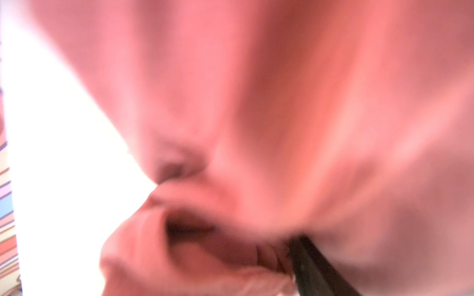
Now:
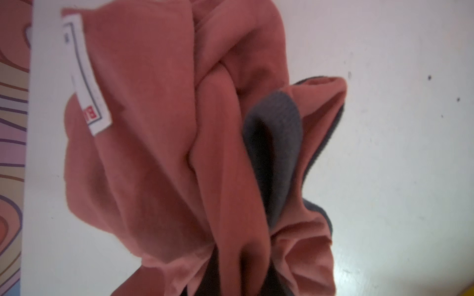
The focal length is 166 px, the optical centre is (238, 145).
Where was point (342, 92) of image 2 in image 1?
moved
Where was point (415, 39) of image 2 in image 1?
out of view
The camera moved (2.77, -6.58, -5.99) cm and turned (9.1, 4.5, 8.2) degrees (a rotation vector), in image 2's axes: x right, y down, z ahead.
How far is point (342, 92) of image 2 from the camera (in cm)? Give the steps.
Match in image 1: it moved, so can't triangulate
Depth ≈ 7.4 cm
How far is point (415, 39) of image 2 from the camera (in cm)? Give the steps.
Match in image 1: out of view, so can't triangulate
Depth ≈ 14.3 cm
